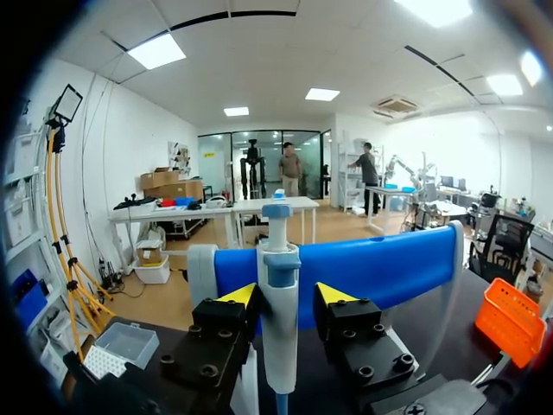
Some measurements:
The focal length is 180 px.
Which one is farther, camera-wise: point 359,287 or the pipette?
point 359,287
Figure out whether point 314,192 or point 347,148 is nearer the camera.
point 347,148
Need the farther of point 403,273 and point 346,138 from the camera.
point 346,138
